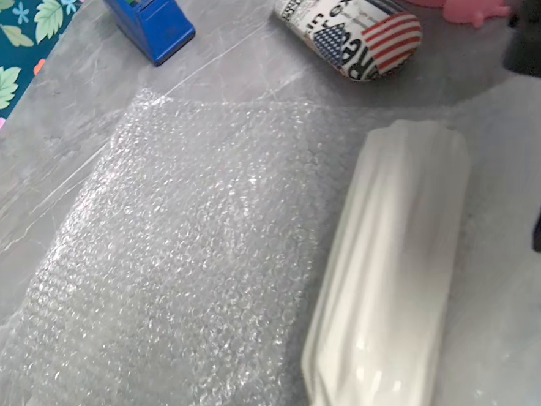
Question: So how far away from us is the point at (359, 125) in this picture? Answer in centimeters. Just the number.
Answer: 36.4

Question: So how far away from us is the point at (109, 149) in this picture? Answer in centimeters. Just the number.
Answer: 44.0

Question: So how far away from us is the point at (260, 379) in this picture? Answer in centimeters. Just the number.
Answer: 27.4

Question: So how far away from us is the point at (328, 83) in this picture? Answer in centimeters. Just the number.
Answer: 40.0

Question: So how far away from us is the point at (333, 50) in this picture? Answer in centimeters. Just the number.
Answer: 38.1

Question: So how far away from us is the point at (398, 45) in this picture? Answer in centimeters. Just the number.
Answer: 35.8

